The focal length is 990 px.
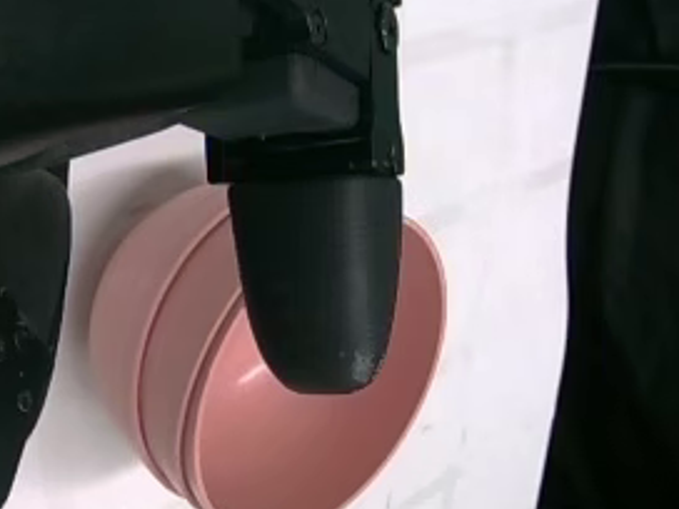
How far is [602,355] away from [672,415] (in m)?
0.089

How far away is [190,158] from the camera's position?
370 mm

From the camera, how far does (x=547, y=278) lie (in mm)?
637

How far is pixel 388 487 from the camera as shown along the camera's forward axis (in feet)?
1.847

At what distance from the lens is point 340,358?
0.490ft

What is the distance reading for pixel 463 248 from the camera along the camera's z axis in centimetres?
54.1

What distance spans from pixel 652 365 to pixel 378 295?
2.958ft

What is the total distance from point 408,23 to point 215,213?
168mm

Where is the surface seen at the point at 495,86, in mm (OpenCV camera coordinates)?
(78, -84, 516)

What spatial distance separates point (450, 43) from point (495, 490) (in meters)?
0.337

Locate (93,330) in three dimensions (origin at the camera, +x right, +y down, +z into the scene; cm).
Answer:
(-8.5, 2.6, 33.4)

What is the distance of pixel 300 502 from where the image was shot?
0.365m

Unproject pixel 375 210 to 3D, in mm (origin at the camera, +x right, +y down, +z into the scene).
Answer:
(5, -6, 147)

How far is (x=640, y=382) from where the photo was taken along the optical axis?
100.9cm

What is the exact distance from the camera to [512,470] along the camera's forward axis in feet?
2.268

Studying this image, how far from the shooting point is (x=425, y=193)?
1.636 ft
